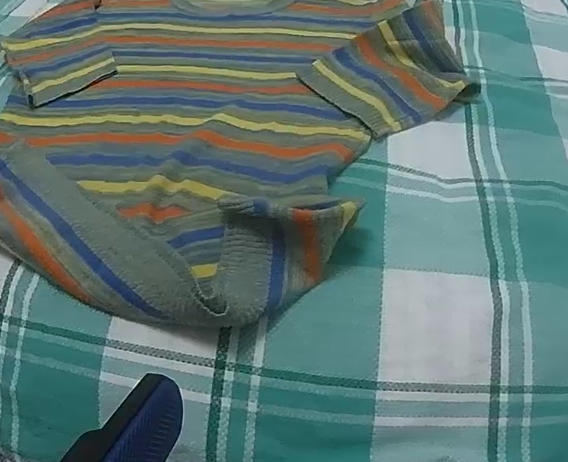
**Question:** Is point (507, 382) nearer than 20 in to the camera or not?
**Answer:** yes

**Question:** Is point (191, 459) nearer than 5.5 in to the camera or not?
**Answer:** no

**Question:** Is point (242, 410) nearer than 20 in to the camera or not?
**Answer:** yes

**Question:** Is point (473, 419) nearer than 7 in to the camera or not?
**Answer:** no

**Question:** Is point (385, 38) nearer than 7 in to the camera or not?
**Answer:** no

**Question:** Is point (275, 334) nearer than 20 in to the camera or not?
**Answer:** yes

